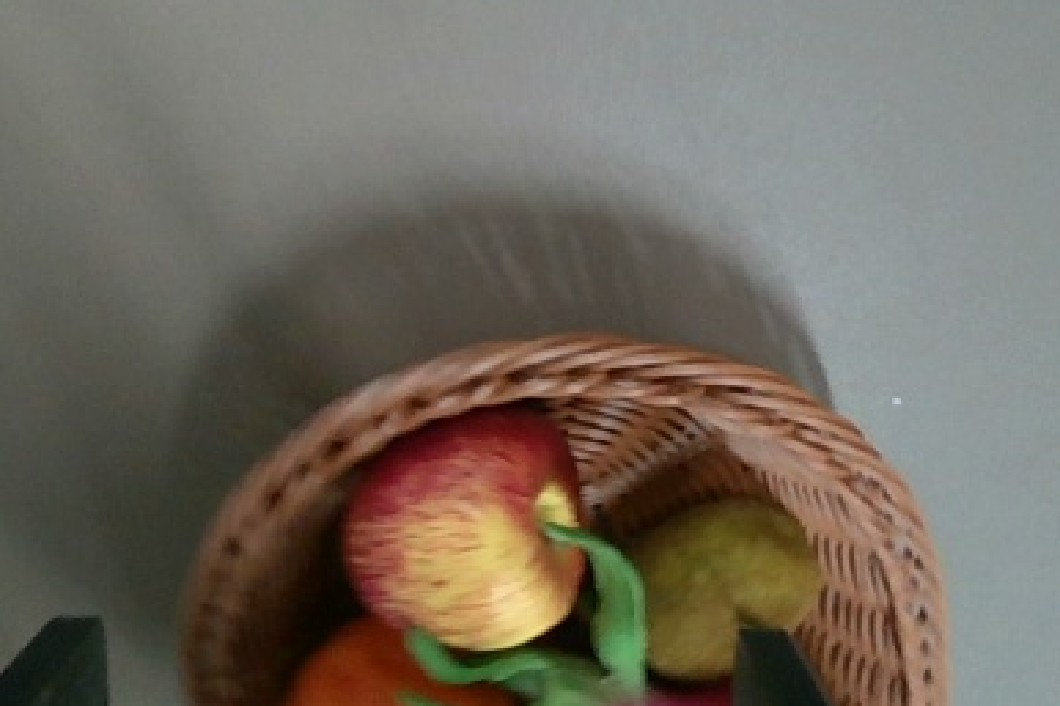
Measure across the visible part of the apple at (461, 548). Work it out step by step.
Physical span ≈ 6.6 cm
Endpoints: (453, 418), (468, 646)
Span in pixels = √((468 − 453)² + (646 − 418)²) = 228 px
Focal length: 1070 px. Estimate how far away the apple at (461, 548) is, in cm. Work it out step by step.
Depth = focal length × physical span / span in pixels = 1070 × 6.6 / 228 = 31.0 cm
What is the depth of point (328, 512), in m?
0.329
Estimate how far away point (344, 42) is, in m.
0.323
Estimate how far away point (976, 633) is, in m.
0.418
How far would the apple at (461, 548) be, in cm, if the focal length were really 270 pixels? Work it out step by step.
Depth = focal length × physical span / span in pixels = 270 × 6.6 / 228 = 7.8 cm
